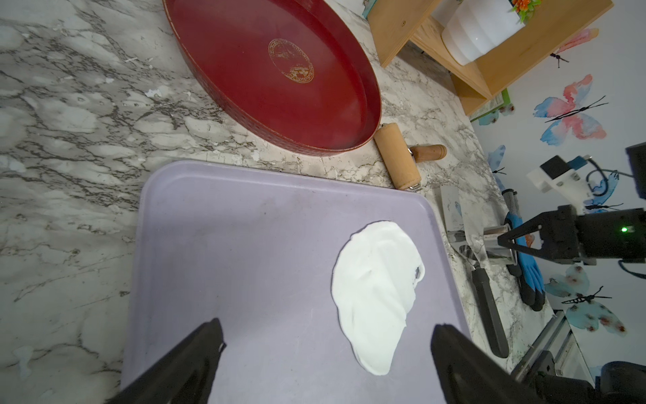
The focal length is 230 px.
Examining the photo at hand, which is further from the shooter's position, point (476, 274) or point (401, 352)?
point (476, 274)

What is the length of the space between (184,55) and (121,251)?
0.18 meters

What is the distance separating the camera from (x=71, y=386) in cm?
12.9

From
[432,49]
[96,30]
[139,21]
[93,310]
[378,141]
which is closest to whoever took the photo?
[93,310]

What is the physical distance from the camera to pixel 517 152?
652mm

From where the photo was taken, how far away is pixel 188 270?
17.6 cm

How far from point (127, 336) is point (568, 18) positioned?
877 millimetres

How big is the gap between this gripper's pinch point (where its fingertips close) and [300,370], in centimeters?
13.3

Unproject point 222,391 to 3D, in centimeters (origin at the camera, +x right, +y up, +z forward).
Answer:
(-7.5, -12.5, 16.3)

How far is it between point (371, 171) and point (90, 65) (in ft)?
1.03

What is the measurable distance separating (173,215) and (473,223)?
52.3 cm

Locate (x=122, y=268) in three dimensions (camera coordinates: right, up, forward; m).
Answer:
(-0.142, -0.041, 0.157)

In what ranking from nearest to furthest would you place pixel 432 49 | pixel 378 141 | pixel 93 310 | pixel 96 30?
1. pixel 93 310
2. pixel 96 30
3. pixel 378 141
4. pixel 432 49

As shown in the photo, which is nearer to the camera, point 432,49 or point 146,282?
point 146,282

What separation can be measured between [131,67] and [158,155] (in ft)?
0.28

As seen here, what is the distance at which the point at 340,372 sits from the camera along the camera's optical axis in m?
0.21

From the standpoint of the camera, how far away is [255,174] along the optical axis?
22.7 centimetres

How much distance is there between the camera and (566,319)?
1.896 ft

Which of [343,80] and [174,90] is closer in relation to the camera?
[174,90]

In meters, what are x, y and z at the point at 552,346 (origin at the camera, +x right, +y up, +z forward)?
(0.482, -0.280, 0.480)

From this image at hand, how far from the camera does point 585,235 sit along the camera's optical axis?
27.6cm

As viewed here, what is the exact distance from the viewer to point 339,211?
0.916 feet

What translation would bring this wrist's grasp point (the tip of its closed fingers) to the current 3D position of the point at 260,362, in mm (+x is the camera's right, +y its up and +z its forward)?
(-53, -67, 87)

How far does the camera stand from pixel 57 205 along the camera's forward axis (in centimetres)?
15.0

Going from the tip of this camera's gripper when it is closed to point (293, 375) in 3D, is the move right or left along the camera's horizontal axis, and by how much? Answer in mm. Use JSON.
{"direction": "left", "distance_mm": 28}

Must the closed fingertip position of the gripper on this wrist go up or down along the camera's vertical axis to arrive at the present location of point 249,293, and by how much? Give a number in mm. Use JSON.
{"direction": "down", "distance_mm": 20}

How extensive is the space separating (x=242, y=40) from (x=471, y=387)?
36.0 cm
